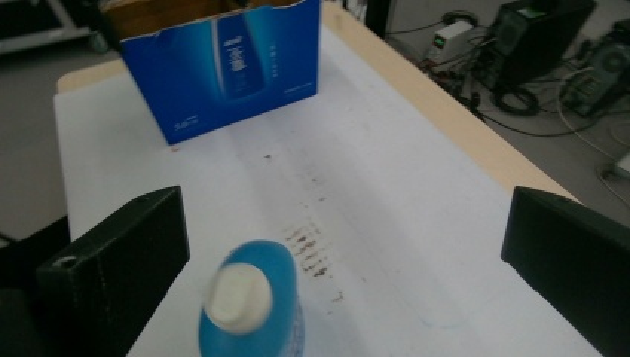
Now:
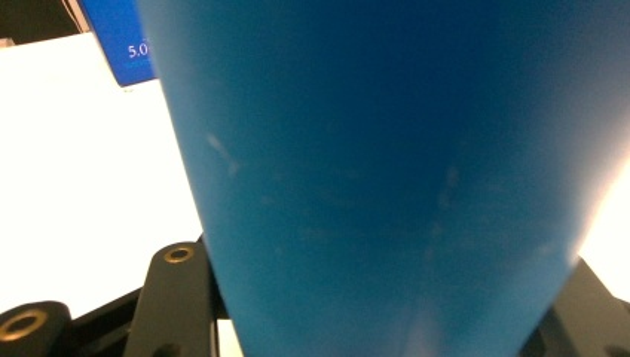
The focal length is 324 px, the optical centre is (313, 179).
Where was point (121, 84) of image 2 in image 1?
[169, 142]
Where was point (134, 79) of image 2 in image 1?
[177, 141]
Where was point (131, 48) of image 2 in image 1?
[176, 125]
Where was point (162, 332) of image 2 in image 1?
out of view
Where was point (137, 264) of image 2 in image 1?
[190, 294]
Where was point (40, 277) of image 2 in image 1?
hidden
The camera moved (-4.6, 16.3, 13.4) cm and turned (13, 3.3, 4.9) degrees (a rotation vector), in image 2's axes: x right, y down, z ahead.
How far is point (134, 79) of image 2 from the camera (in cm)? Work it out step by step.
In image 1: (177, 141)
Lens distortion: small
With the camera's turn undone = (177, 141) rotated by (-13, -3.3, -4.9) degrees = (154, 228)
Disparity in y = 228 - 79 = 149 px
Pixels from centre = 228 - 179 = 49 px
Depth = (focal length · move down - pixels from centre · move ahead) / disparity = (324 · 16.3 - 49 · 13.4) / 149 = (5281.2 - 656.6) / 149 = 4624.6 / 149 = 31.0 cm
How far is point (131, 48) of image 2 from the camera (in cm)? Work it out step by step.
In image 1: (176, 125)
Lens distortion: small
With the camera's turn undone = (176, 125) rotated by (-13, -3.3, -4.9) degrees = (154, 211)
Disparity in y = 211 - 48 = 163 px
Pixels from centre = 211 - 179 = 32 px
Depth = (focal length · move down - pixels from centre · move ahead) / disparity = (324 · 16.3 - 32 · 13.4) / 163 = (5281.2 - 428.8) / 163 = 4852.4 / 163 = 29.8 cm
